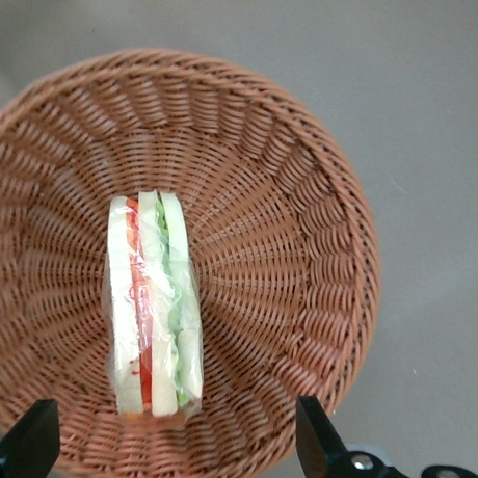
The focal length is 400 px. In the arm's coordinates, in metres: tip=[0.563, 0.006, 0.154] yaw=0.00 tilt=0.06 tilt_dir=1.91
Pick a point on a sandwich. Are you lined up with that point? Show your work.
Sandwich: pixel (153, 310)
Going straight down, the gripper lands at: (182, 348)
Offset right in the image ≈ -0.015 m
Offset up in the image ≈ 0.020 m
Image right, in the arm's axes = (cos(yaw), sin(yaw)) = (cos(0.00), sin(0.00)) = (1.000, 0.000)
Image up, in the arm's axes = (-sin(yaw), cos(yaw)) = (0.000, 1.000)
Move = offset right × image right + offset up × image up = -0.015 × (1.000, 0.000) + 0.020 × (0.000, 1.000) = (-0.015, 0.020) m
Target = tip + move = (0.563, 0.006) + (-0.015, 0.020) = (0.548, 0.026) m
Length of the move = √((-0.015)² + 0.020²) = 0.025 m
Lined up (within 0.02 m)? 0.025 ≥ 0.02, so no
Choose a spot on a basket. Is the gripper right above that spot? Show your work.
Basket: pixel (285, 196)
Going straight down, the gripper lands at: (182, 348)
Offset right in the image ≈ 0.068 m
Offset up in the image ≈ 0.080 m
Image right, in the arm's axes = (cos(yaw), sin(yaw)) = (cos(0.00), sin(0.00)) = (1.000, 0.000)
Image up, in the arm's axes = (-sin(yaw), cos(yaw)) = (0.000, 1.000)
Move = offset right × image right + offset up × image up = 0.068 × (1.000, 0.000) + 0.080 × (0.000, 1.000) = (0.068, 0.080) m
Target = tip + move = (0.563, 0.006) + (0.068, 0.080) = (0.631, 0.086) m
Length of the move = √(0.068² + 0.080²) = 0.105 m
Lined up (within 0.02 m)? 0.105 ≥ 0.02, so no
